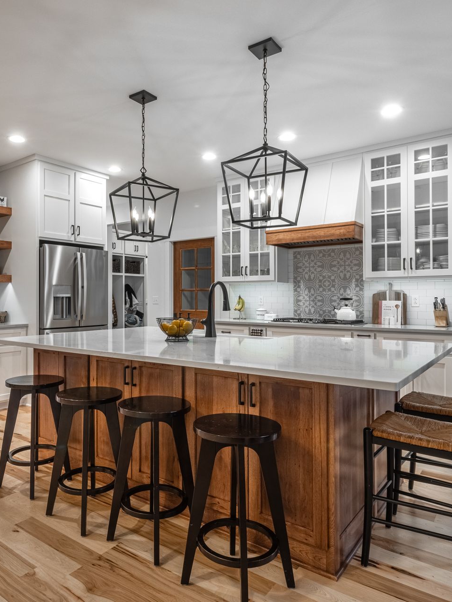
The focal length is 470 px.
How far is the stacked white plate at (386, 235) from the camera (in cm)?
453.9
